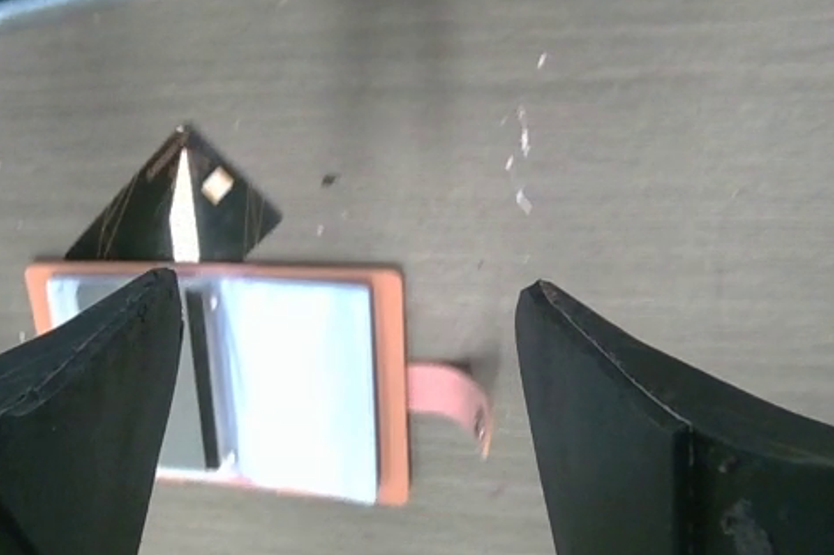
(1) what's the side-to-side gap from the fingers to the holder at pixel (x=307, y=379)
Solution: Left 19 mm.
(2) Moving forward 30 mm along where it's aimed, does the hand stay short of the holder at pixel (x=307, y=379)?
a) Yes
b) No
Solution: a) Yes
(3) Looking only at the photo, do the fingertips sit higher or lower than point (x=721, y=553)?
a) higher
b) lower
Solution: a) higher
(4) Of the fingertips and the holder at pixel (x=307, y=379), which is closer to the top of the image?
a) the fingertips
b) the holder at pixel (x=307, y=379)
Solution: a) the fingertips
